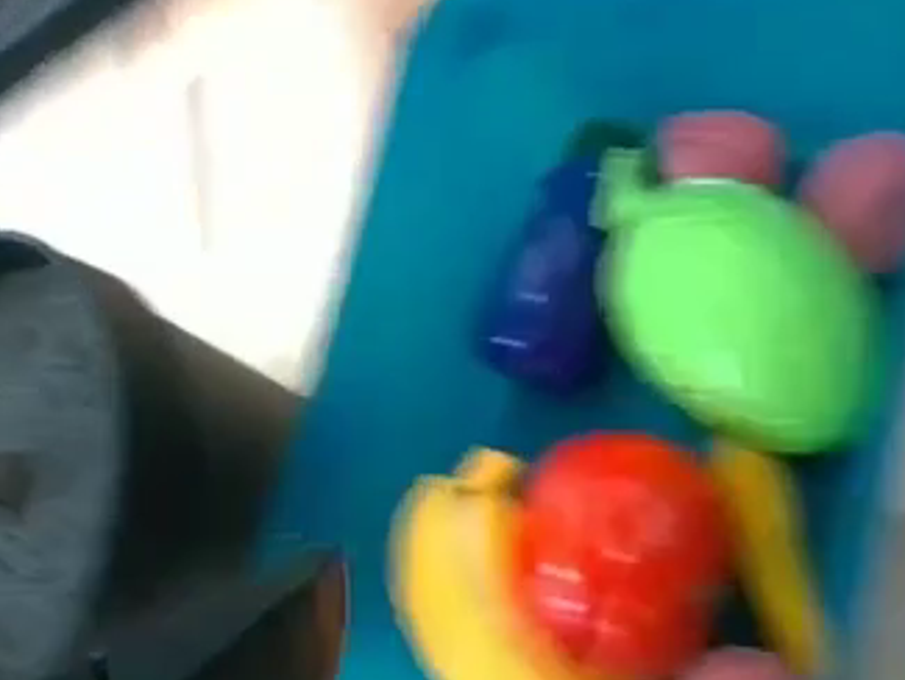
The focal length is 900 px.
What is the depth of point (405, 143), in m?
0.232
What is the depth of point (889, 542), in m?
0.219
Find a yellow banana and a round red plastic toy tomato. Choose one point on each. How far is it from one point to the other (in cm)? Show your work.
Yellow banana: at (753, 475), depth ≈ 20.5 cm
Round red plastic toy tomato: at (622, 516), depth ≈ 19.8 cm
Offset across the image ≈ 3.1 cm
Depth offset = 20.5 − 19.8 = 0.7 cm
Total distance = √(offset across the image² + depth offset²) = √(3.1² + 0.7²) = 3.2 cm
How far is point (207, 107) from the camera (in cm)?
35.6
